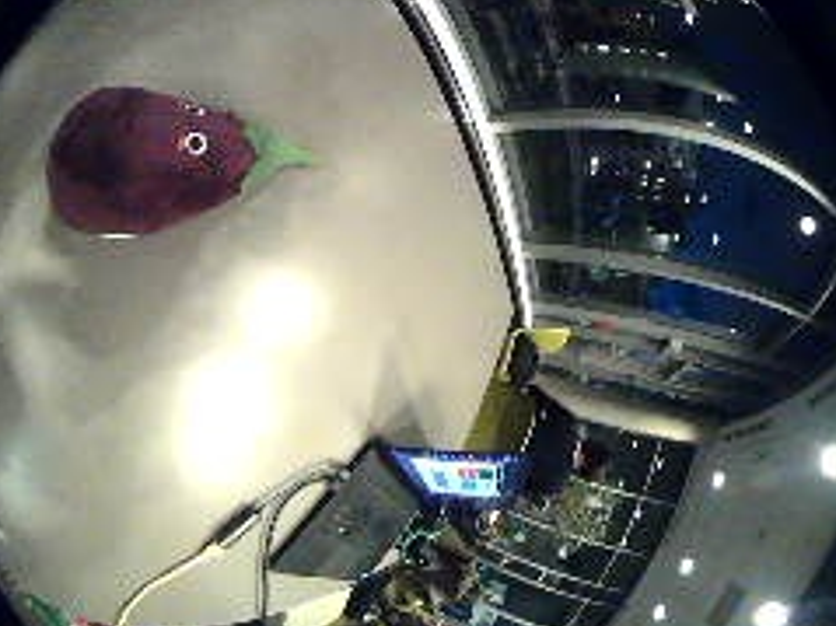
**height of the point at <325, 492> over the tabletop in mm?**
about 0 mm

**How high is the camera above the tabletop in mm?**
about 239 mm

